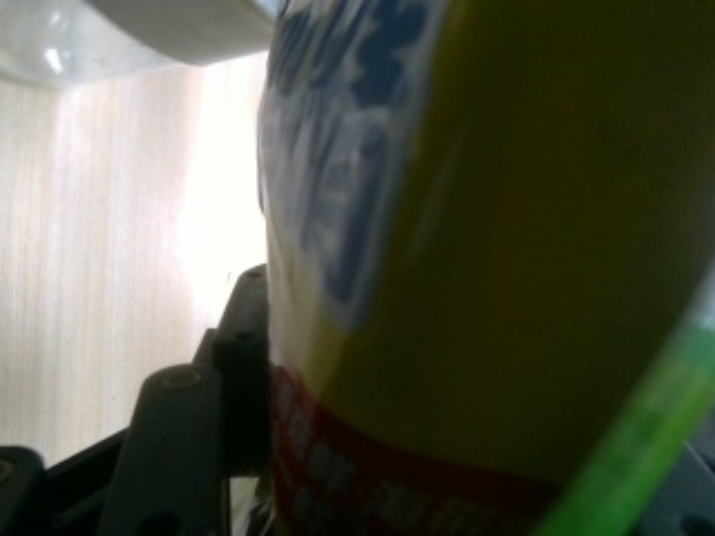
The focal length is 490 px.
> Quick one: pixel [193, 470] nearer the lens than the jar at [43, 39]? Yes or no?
yes
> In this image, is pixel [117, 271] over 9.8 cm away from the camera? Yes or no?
yes
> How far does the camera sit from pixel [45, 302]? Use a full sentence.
Pixel [45, 302] has a depth from the camera of 17.3 cm.
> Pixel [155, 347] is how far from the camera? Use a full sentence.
The estimated depth of pixel [155, 347] from the camera is 22.9 cm.
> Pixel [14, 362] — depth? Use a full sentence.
Measured from the camera, pixel [14, 362] is 16.3 cm away.
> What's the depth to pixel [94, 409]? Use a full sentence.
Pixel [94, 409] lies at roughly 19.9 cm from the camera.
